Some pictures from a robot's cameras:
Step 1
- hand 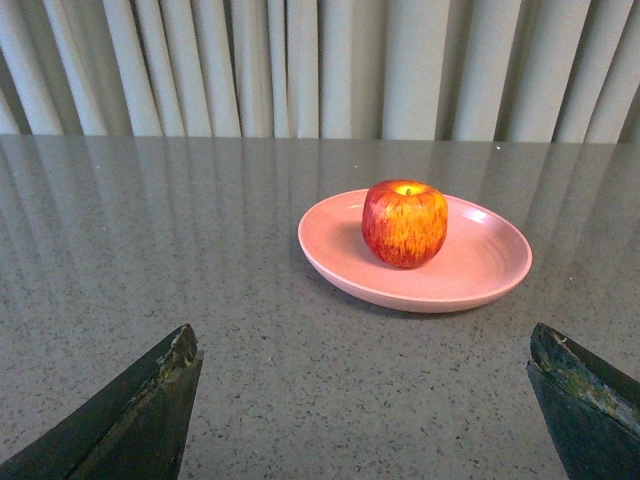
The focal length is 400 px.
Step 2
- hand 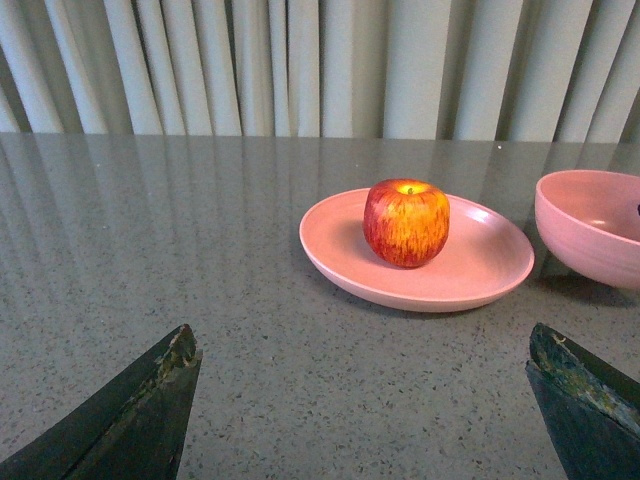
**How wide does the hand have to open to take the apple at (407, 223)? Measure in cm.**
6.6 centimetres

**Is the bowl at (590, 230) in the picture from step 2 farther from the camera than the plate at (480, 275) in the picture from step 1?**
no

